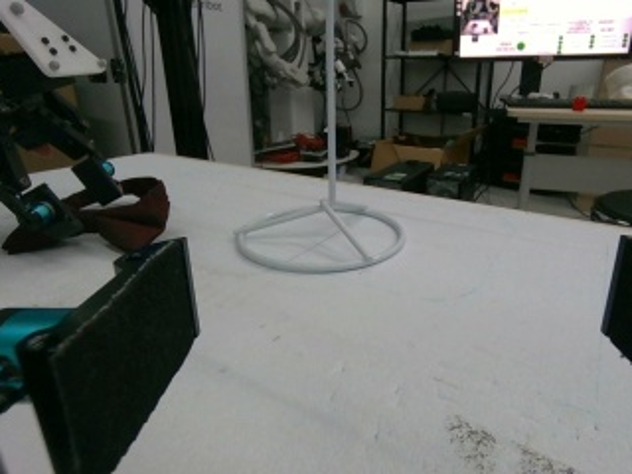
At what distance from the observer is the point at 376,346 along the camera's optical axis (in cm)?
21.8

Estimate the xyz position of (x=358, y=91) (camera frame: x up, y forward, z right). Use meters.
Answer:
(1.113, 3.270, 0.332)

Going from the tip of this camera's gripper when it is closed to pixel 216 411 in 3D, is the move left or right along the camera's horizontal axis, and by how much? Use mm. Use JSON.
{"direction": "left", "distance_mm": 60}

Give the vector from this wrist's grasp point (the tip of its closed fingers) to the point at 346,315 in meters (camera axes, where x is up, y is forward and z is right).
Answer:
(-0.036, 0.136, 0.000)

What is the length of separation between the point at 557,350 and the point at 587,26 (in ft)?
5.27

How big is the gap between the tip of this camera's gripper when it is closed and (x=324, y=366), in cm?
10.9

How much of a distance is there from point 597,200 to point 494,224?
854mm

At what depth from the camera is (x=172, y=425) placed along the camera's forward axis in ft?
0.58

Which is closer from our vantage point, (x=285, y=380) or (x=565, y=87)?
(x=285, y=380)

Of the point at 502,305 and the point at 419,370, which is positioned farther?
the point at 502,305

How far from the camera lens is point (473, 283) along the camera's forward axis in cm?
27.5

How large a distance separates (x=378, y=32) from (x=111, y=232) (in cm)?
314.2

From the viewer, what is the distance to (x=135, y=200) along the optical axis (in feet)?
1.54

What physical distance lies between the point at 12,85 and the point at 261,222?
0.20 m

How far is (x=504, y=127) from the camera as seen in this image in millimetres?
2529

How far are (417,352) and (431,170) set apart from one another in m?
1.69

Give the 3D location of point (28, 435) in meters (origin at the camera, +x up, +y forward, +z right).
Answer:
(-0.078, 0.176, -0.112)

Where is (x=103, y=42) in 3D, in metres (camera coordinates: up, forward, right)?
(0.708, 1.620, -0.767)

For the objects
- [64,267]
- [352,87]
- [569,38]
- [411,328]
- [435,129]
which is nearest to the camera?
[411,328]

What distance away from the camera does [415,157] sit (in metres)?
2.44

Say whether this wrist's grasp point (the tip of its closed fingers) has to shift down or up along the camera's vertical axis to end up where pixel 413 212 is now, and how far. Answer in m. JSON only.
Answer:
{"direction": "up", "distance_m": 0.033}

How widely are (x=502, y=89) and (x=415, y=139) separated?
765 millimetres

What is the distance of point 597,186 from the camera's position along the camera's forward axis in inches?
63.00

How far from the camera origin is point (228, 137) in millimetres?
2311

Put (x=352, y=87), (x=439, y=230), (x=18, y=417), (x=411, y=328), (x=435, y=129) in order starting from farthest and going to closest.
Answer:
1. (x=352, y=87)
2. (x=435, y=129)
3. (x=439, y=230)
4. (x=411, y=328)
5. (x=18, y=417)

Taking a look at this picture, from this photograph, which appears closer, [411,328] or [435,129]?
[411,328]

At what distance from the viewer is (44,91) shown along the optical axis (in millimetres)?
309
